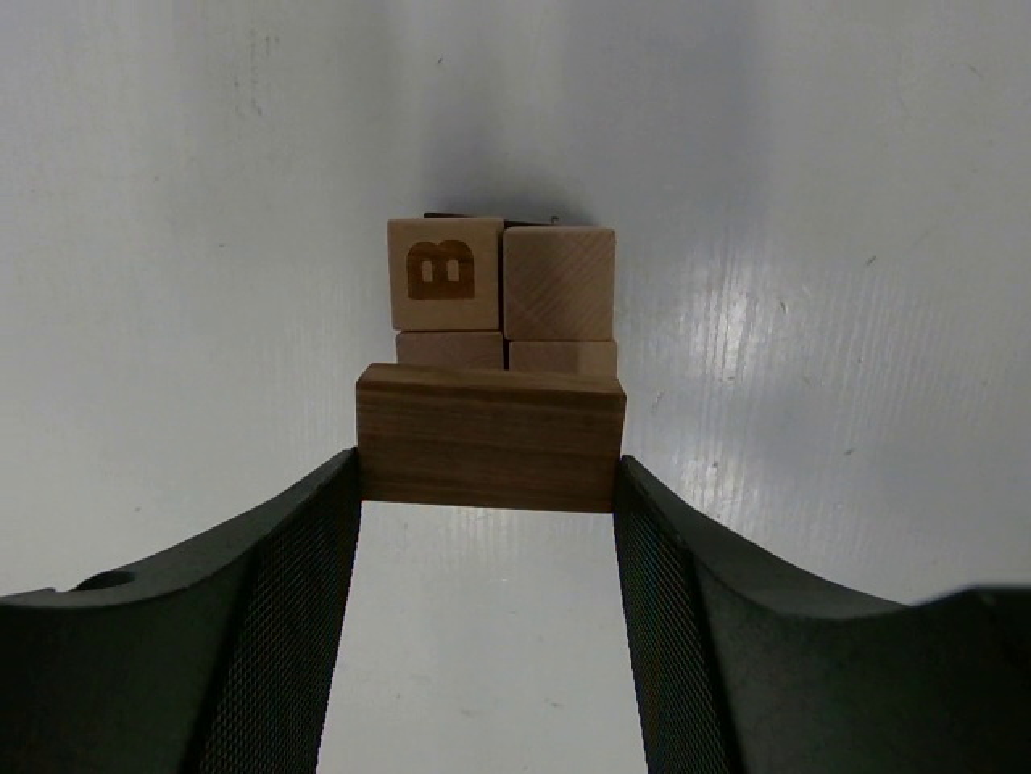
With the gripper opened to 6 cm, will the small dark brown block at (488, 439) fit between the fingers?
yep

